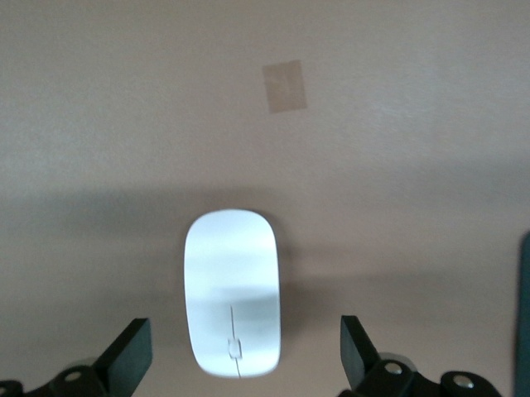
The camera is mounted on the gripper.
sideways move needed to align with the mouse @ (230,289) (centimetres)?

left by 1.3

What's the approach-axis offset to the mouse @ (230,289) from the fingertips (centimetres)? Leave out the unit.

3.6

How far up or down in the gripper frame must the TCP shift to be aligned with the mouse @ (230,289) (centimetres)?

up by 0.4

